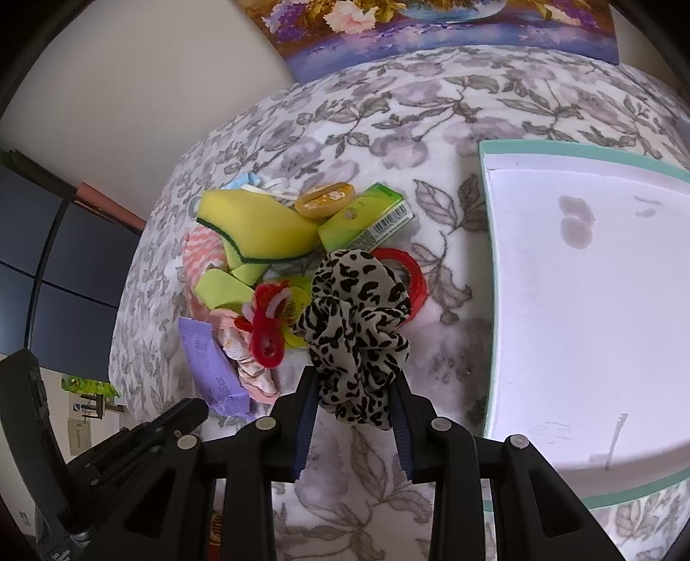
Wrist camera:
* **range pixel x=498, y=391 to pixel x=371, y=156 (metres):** 0.227
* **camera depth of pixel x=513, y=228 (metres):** 0.151
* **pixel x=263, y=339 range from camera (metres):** 0.170
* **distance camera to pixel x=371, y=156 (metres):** 0.229
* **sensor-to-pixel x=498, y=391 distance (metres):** 0.132
